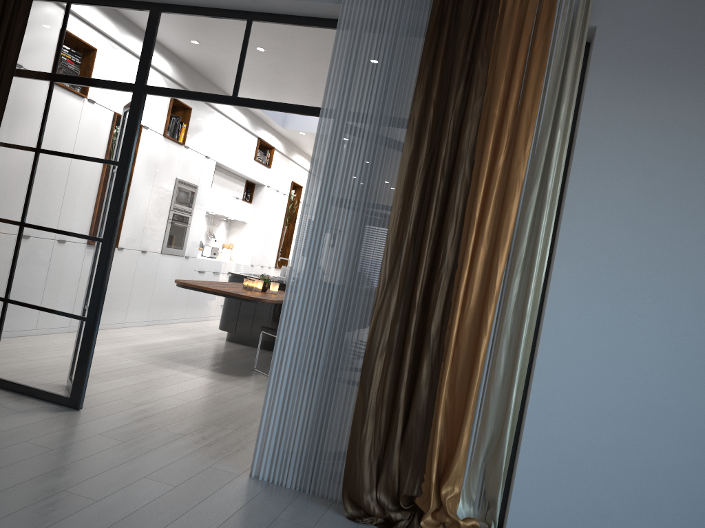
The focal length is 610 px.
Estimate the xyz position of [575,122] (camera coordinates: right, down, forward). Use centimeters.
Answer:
(123, -69, 336)

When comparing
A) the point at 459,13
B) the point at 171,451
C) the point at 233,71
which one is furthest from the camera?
the point at 233,71

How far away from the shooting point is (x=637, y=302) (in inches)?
119

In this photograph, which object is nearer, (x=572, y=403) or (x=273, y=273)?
(x=572, y=403)

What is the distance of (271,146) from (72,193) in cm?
679

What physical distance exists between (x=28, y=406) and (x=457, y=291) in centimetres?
276

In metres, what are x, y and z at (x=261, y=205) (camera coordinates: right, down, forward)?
(-1.61, -0.76, 10.83)

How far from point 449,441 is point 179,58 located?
113 inches

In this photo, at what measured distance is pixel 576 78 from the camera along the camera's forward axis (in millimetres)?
3118

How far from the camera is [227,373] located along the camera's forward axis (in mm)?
5904

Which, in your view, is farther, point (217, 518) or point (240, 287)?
point (240, 287)

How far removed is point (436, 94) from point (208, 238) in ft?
25.0

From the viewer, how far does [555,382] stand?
10.1 feet

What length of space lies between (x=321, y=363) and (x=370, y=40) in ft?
5.91

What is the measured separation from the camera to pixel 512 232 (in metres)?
3.08

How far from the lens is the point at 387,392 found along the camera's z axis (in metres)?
3.12

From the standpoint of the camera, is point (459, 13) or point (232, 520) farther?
point (459, 13)

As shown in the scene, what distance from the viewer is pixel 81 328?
3.97 meters

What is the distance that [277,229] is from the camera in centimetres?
1178

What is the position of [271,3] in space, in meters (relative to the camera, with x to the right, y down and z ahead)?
(-0.49, -1.47, 3.67)

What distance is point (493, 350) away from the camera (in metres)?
3.10

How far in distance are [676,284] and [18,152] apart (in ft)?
13.6

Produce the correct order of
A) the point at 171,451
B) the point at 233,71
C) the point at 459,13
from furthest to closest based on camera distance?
the point at 233,71 > the point at 171,451 > the point at 459,13
